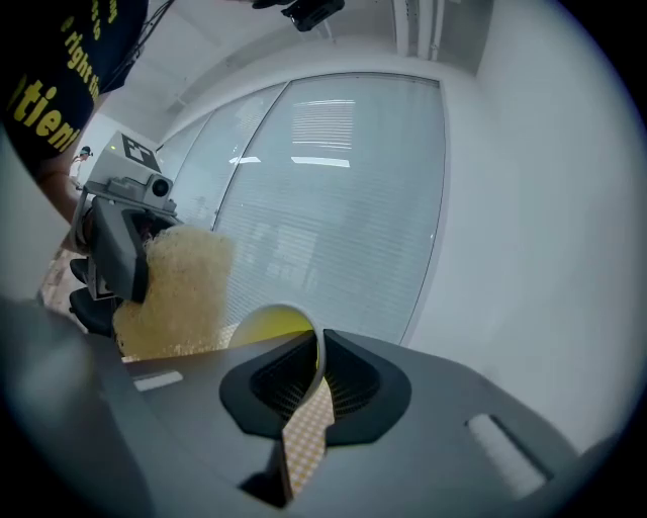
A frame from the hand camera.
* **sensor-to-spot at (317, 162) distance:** 625 mm
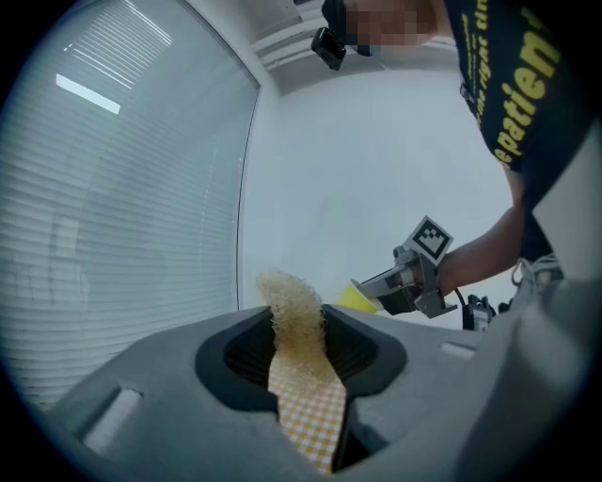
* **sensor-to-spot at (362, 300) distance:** 184 mm
